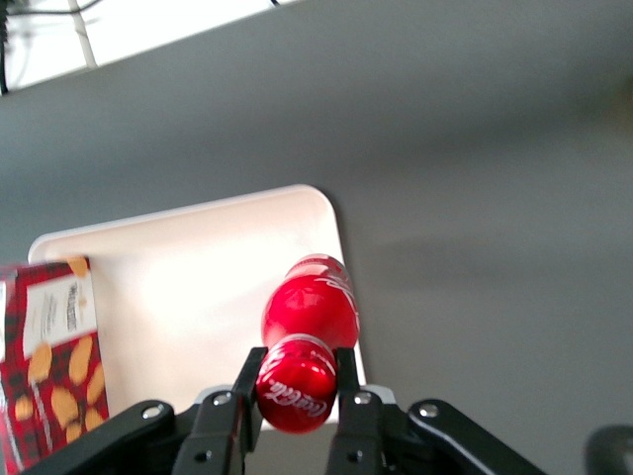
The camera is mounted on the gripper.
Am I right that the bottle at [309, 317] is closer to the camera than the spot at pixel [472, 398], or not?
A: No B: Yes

B

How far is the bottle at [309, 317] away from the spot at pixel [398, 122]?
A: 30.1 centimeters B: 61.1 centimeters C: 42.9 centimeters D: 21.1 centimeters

A

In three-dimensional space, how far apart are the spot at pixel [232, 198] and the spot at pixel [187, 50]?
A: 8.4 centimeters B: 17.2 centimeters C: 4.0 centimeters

B

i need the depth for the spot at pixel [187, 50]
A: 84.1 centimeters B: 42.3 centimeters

B

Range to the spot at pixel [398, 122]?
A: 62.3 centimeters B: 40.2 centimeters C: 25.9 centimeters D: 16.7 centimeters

B

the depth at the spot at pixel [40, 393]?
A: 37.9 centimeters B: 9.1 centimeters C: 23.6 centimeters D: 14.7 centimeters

A

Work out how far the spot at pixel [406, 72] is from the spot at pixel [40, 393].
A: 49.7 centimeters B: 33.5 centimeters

A

